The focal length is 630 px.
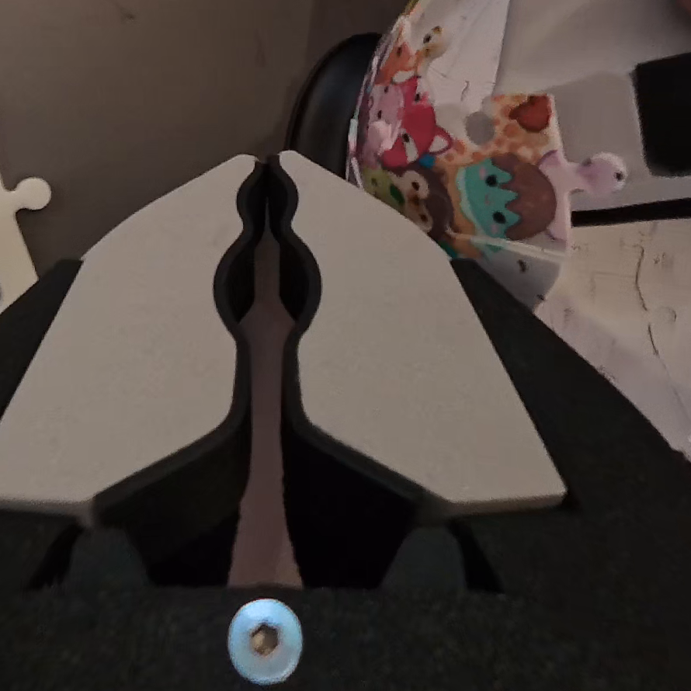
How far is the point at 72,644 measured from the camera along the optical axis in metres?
0.05

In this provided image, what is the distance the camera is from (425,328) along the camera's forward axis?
3.40 inches

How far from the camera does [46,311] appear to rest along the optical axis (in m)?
0.08

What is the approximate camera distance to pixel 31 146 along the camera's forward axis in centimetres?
10.1

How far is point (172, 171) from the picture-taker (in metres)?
0.12

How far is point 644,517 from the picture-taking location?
0.07 meters

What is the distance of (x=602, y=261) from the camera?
19.7cm
